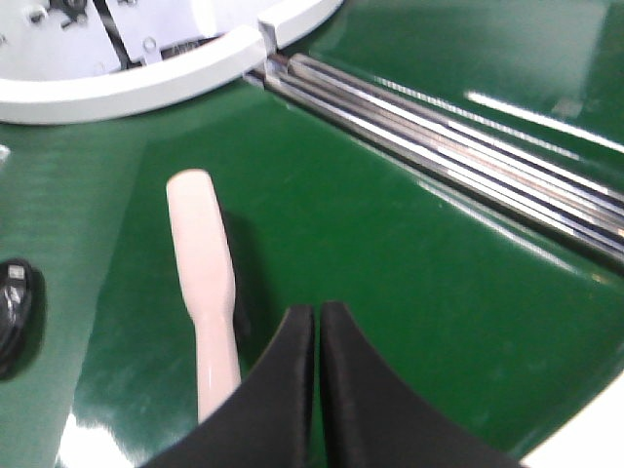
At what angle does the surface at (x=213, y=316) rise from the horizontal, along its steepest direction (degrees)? 11
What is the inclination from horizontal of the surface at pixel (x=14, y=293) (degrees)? 20
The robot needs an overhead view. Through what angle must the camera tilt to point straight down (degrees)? 41
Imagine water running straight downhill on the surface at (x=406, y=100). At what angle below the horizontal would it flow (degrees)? 0
